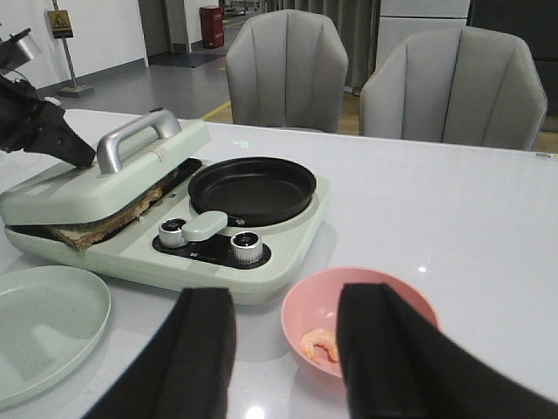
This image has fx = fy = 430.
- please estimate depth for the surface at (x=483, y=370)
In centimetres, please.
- It's about 7.3 cm away.
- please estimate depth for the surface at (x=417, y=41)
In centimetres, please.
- It's about 125.2 cm away.
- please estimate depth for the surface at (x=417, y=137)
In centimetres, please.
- It's about 130.7 cm away.
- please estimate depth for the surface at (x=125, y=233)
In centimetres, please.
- It's about 48.6 cm away.
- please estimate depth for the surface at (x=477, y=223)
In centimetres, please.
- It's about 60.3 cm away.
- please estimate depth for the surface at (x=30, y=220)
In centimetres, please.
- It's about 47.9 cm away.
